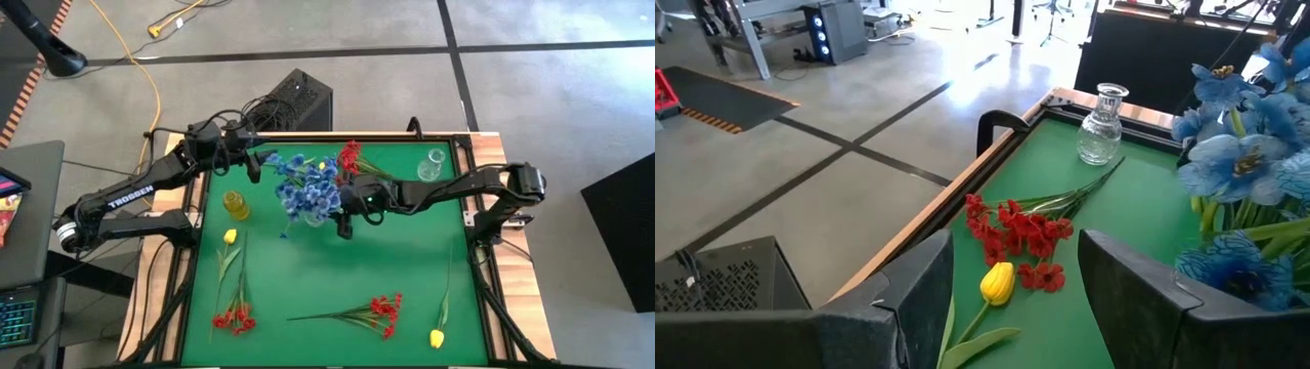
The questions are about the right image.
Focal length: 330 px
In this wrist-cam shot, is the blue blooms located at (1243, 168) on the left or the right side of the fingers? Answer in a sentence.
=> In this image, the blue blooms located at (1243, 168) sits on the gripper's right.
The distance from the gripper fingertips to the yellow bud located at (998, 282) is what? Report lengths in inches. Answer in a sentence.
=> The distance separating the yellow bud located at (998, 282) from the fingertips is 10.9 in.
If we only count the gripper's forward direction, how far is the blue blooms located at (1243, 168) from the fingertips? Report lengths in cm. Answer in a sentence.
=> The blue blooms located at (1243, 168) lies ahead of the gripper tips, along the gripper axis, by 1.5 cm.
